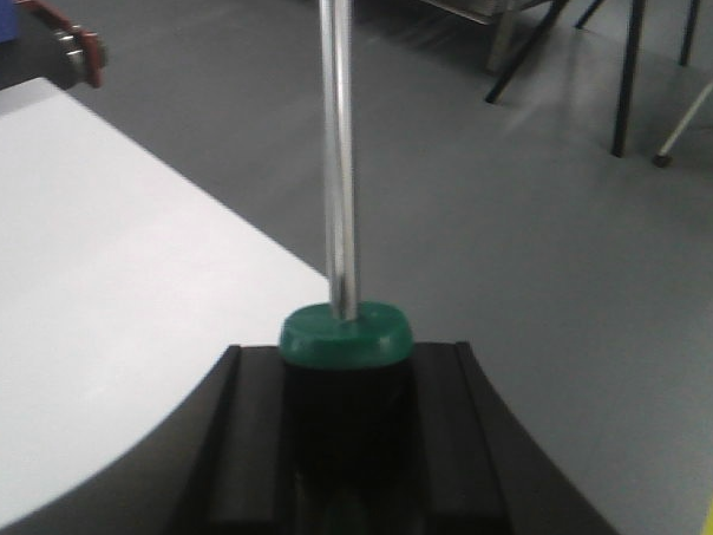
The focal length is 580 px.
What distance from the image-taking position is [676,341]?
1.64m

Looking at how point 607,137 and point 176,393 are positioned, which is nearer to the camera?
point 176,393

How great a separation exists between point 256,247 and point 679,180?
2.01 metres

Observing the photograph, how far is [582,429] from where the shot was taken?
4.659ft

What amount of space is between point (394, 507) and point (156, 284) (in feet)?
1.85

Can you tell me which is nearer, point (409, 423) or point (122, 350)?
point (409, 423)

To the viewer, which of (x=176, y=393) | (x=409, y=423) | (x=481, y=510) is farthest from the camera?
(x=176, y=393)

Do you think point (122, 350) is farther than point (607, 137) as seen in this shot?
No

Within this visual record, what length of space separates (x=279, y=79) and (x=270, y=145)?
0.47m

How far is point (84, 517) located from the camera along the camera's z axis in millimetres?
63

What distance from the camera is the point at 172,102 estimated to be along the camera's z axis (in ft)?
7.06

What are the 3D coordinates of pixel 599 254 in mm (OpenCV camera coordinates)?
(756, -42, 1844)

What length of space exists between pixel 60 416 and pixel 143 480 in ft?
1.62

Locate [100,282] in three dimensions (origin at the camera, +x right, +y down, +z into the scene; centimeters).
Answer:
(-26.4, 1.6, 60.6)

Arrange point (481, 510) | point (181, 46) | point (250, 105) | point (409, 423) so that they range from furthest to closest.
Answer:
1. point (181, 46)
2. point (250, 105)
3. point (409, 423)
4. point (481, 510)

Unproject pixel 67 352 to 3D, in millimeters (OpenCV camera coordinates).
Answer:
(-266, 78, 543)

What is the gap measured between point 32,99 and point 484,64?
2.21m

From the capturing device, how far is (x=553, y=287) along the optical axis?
1723 millimetres

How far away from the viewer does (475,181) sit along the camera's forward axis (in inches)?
80.05

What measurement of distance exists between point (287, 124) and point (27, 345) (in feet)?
5.61

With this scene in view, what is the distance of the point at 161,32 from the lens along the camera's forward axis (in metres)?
2.51

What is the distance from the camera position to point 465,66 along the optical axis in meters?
2.61

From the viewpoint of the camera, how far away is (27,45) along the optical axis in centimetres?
86.2
